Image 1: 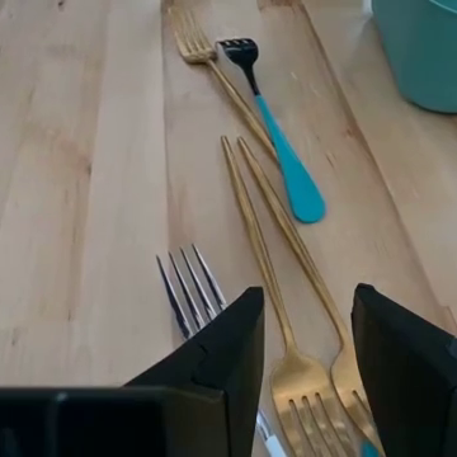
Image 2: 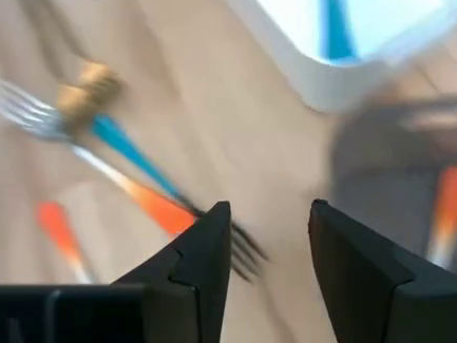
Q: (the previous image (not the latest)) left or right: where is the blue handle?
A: Right
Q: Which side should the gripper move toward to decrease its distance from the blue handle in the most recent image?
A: Left
